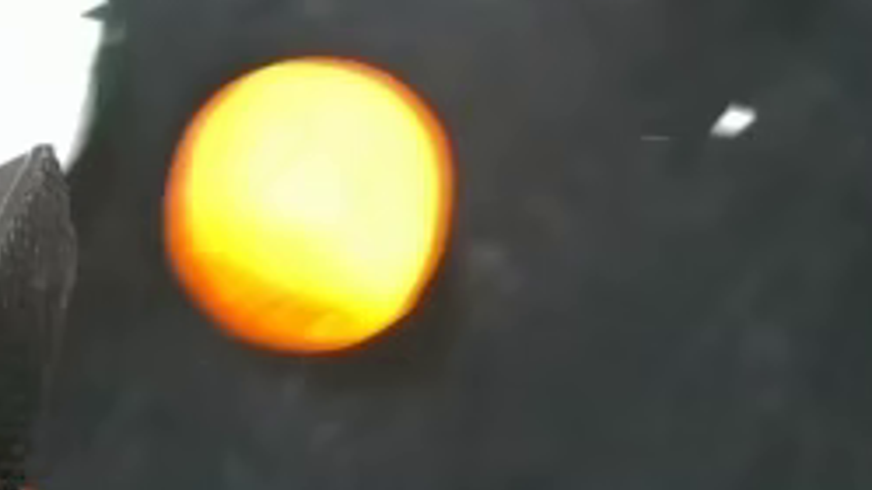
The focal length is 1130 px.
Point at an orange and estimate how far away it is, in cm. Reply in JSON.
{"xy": [313, 180], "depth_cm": 27.5}
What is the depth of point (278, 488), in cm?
30.5
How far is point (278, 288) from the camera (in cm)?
27.8
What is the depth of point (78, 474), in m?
0.29
